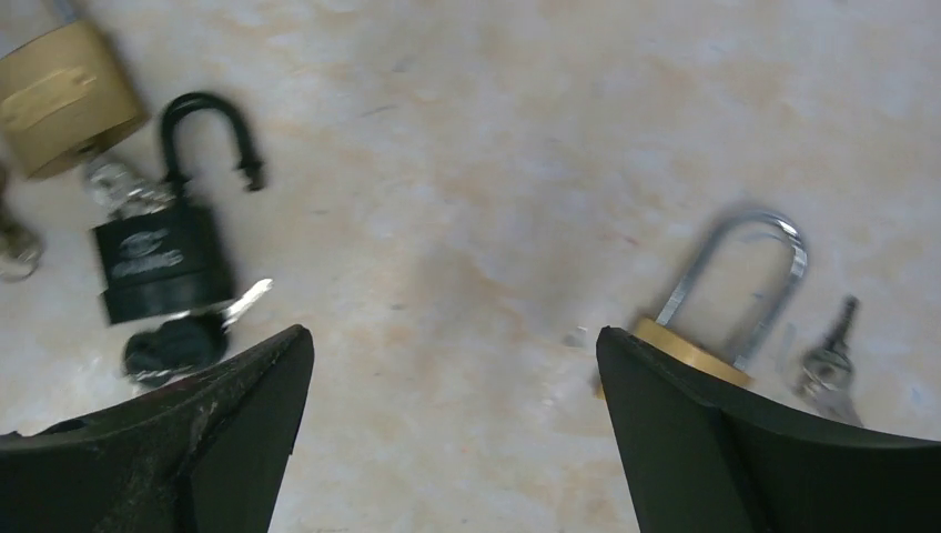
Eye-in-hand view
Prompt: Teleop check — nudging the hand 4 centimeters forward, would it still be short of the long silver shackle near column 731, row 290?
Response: yes

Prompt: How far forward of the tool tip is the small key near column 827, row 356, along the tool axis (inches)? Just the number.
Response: 1.3

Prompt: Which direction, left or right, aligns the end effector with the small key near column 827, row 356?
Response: right

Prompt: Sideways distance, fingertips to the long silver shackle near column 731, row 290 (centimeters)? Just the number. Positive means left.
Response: -12.9

